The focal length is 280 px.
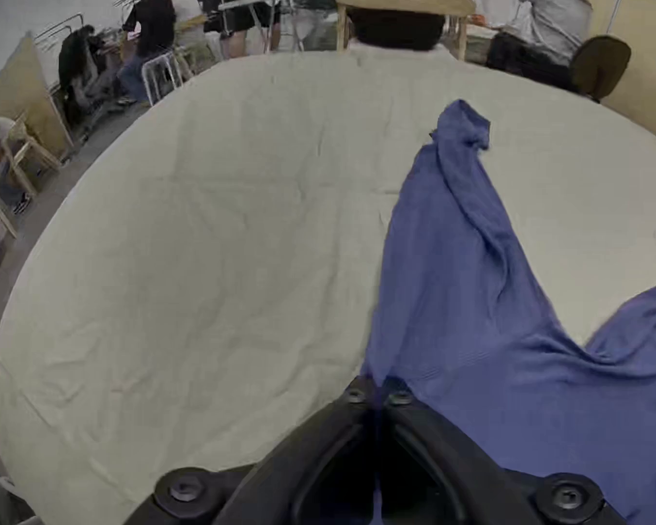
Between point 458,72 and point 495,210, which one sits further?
point 458,72

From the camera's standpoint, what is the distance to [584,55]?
622 mm

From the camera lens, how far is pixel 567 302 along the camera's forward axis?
185 millimetres

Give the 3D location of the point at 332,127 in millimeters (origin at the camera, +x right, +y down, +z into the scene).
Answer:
(0, -197, 373)

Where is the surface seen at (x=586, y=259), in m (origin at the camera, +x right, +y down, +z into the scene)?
(0.276, -0.002, 0.206)

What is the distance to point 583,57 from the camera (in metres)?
0.631

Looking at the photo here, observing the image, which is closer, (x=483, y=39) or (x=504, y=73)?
(x=504, y=73)

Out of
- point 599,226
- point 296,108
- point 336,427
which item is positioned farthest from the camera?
point 296,108

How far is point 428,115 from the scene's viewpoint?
38.7 centimetres

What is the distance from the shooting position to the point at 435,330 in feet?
0.564

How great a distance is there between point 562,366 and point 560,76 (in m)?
1.580

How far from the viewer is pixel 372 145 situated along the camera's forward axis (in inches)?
13.24

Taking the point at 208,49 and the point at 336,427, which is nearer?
the point at 336,427

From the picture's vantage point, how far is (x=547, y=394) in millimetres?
140

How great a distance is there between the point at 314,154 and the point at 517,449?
0.359 meters

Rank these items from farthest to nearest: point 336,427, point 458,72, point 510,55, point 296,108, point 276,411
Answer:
point 510,55 → point 458,72 → point 296,108 → point 276,411 → point 336,427

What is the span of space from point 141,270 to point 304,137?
0.265 metres

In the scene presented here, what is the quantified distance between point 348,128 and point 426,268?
10.31 inches

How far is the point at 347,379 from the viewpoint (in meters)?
0.181

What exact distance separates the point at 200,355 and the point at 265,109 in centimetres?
40.9

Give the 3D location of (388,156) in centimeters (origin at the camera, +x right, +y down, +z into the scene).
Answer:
(7.2, -13.2, 31.9)

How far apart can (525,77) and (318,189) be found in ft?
5.432

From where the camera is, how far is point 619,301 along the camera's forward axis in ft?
0.562
